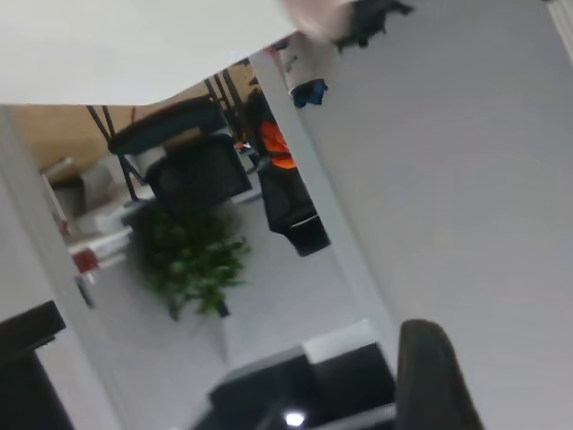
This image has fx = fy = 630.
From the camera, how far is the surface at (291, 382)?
The depth is 6374 millimetres.
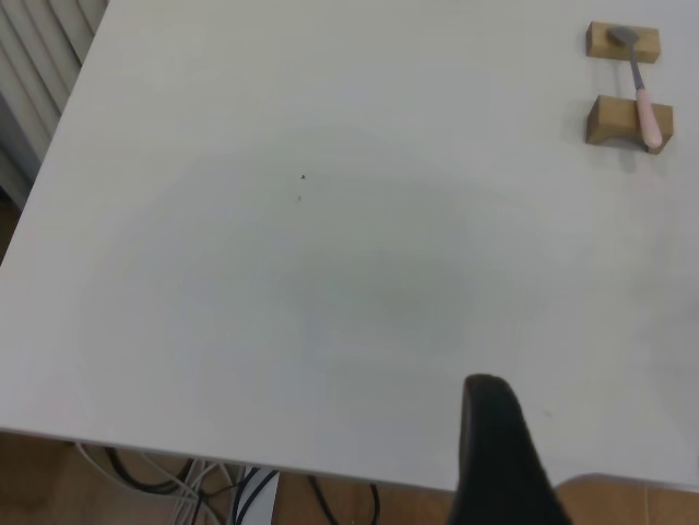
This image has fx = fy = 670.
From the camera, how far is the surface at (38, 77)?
The depth is 805 millimetres.
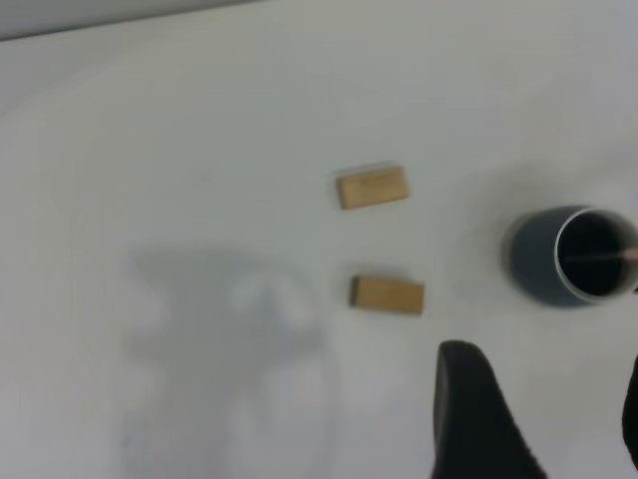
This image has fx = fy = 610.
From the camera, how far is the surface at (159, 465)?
The depth is 545 millimetres.
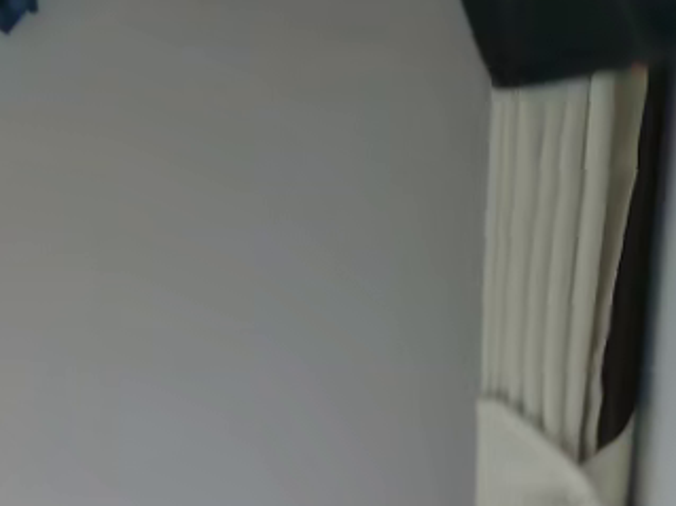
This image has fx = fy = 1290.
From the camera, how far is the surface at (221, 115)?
The depth is 1645 millimetres.
